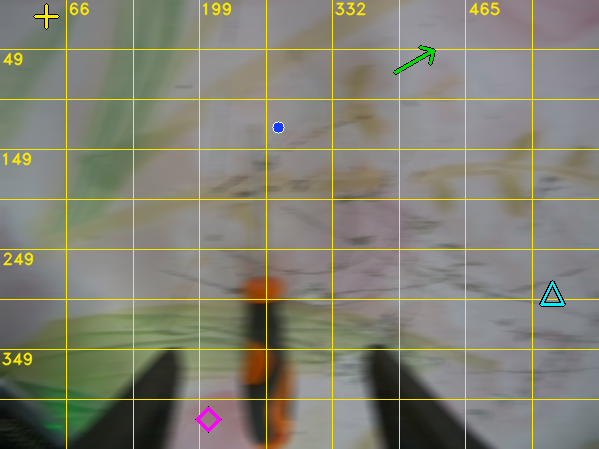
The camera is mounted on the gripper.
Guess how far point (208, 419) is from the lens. 140 mm.
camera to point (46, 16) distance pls 98 mm.
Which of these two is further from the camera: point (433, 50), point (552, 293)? Point (552, 293).
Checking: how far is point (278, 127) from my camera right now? 131 mm.
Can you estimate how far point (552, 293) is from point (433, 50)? 175 mm.
